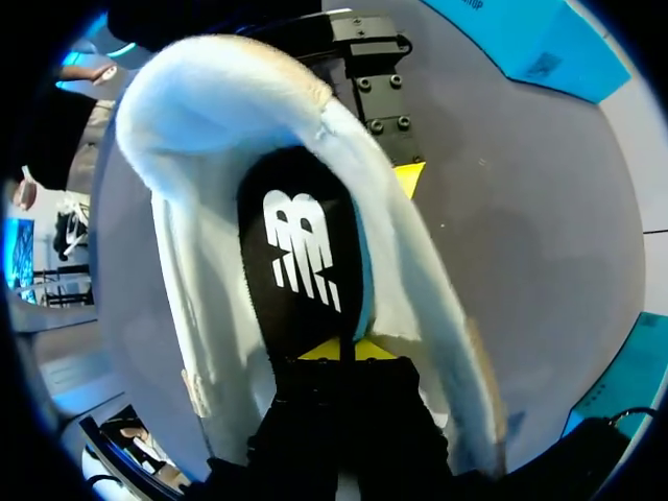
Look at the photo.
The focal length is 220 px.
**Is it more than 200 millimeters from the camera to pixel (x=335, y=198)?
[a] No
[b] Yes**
a

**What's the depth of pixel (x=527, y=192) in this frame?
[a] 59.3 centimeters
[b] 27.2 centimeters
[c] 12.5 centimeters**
c

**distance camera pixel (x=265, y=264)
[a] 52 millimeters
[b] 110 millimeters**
b

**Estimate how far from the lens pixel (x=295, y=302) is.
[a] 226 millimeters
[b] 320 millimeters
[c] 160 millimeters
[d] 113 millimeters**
d

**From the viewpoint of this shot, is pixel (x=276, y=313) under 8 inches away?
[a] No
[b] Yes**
b

